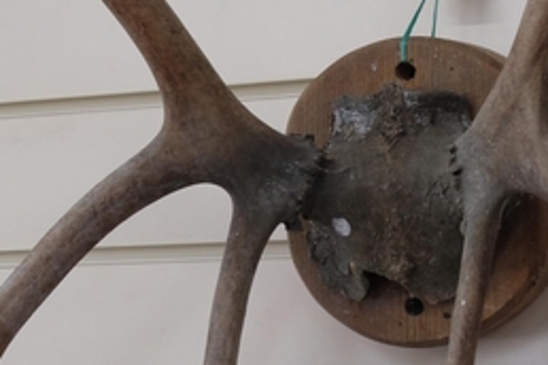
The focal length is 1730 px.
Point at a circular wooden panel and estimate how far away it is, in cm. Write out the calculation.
Location: (519, 228)
Edge pixels: (385, 41), (447, 340)
Apparent span = sqrt((447 - 385)**2 + (340 - 41)**2) = 305 px
Actual span ~ 18.5 cm
Depth = focal length * actual span / apparent span = 1730 * 18.5 / 305 = 104.9 cm
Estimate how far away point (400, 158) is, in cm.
102.7
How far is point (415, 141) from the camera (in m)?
1.03
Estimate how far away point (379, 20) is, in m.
1.11
